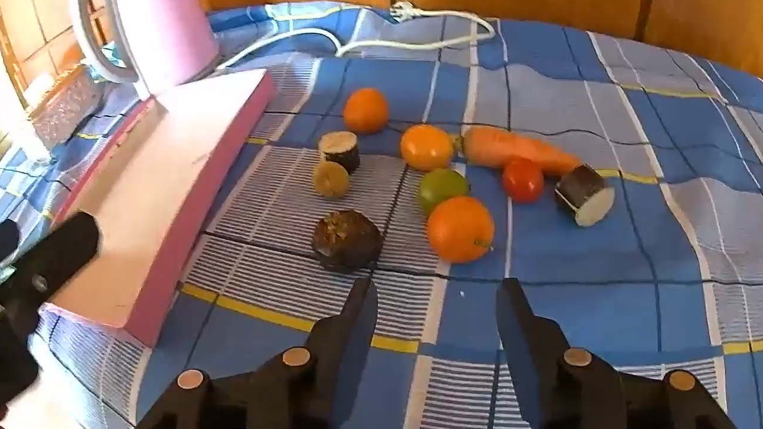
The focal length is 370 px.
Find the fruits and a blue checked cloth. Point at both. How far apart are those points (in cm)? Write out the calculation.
Fruits: at (436, 179), depth ≈ 23.3 cm
Blue checked cloth: at (709, 250), depth ≈ 20.4 cm
Gap in the image plane ≈ 20.1 cm
Depth gap = 23.3 - 20.4 = 2.9 cm
Straight-line distance = √(gap in the image plane² + depth gap²) = √(20.1² + 2.9²) = 20.3 cm
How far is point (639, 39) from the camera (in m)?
0.483
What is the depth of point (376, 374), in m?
0.164
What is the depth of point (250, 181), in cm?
26.9
